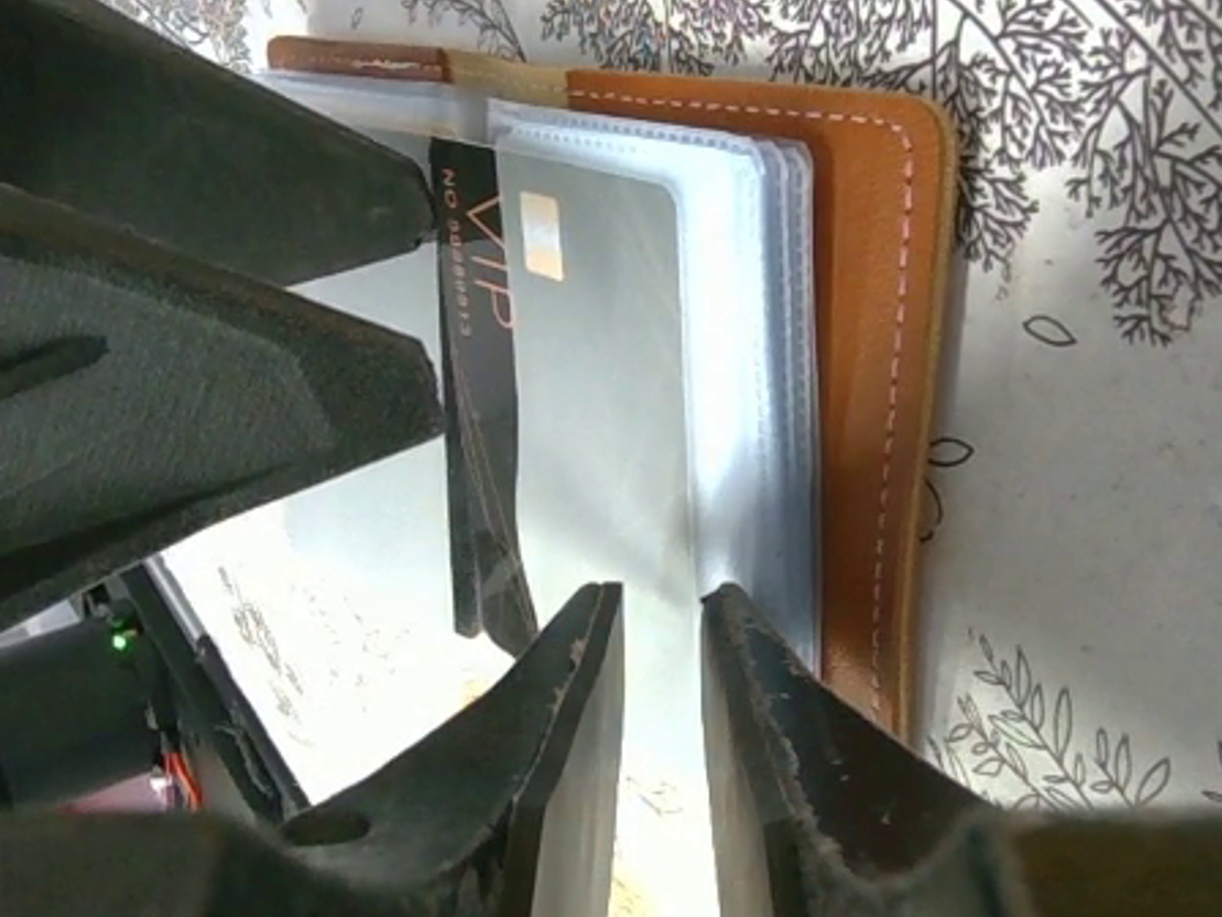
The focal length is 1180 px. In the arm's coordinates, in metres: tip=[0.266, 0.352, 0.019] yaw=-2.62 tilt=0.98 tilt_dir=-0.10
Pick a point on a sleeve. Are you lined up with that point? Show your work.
Sleeve: pixel (740, 339)
Where the gripper would land, going straight down: (761, 566)
Offset right in the picture ≈ 0.010 m
Offset up in the picture ≈ 0.036 m
Picture right, in the arm's axes = (cos(yaw), sin(yaw)) = (cos(-2.62), sin(-2.62)) = (-0.867, -0.498)
Picture up, in the arm's axes = (-sin(yaw), cos(yaw)) = (0.498, -0.867)
Move = offset right × picture right + offset up × picture up = 0.010 × (-0.867, -0.498) + 0.036 × (0.498, -0.867) = (0.009, -0.036) m
Target = tip + move = (0.266, 0.352) + (0.009, -0.036) = (0.275, 0.316) m
Distance to move = √(0.009² + (-0.036)²) = 0.037 m
Lined up (within 0.02 m)? 0.037 ≥ 0.02, so no
